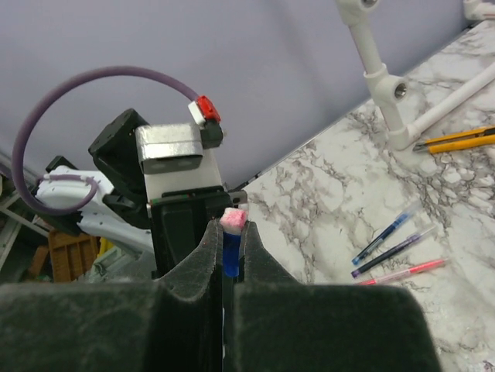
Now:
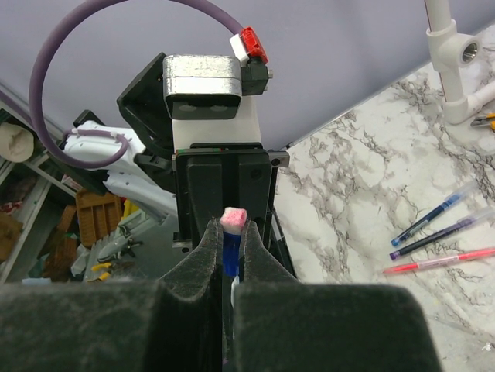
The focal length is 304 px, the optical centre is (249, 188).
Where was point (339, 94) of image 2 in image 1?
[300, 126]
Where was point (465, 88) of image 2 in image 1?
[404, 119]
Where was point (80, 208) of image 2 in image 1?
[53, 248]
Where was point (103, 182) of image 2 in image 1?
[77, 224]
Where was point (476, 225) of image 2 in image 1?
[423, 240]
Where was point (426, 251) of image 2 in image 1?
[383, 267]
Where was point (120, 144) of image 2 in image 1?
[89, 186]
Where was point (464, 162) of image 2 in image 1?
[410, 183]
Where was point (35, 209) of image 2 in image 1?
[4, 252]
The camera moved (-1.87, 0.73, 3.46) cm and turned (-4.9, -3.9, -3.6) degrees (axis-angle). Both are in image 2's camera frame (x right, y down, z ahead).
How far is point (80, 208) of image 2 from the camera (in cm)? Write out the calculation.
Match in image 1: (53, 248)
Lens distortion: small
Corrected for the turn = (53, 248) rotated by (4.9, 3.9, 3.6) degrees = (81, 208)
Disparity in x = 81 - 80 = 1 px, too small to triangulate
Depth by eye ≈ 215.9 cm
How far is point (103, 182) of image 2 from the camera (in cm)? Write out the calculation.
Match in image 1: (77, 224)
Lens distortion: small
Corrected for the turn = (77, 224) rotated by (4.9, 3.9, 3.6) degrees = (103, 187)
Disparity in y = 187 - 182 = 5 px, too small to triangulate
Depth by eye ≈ 50.7 cm
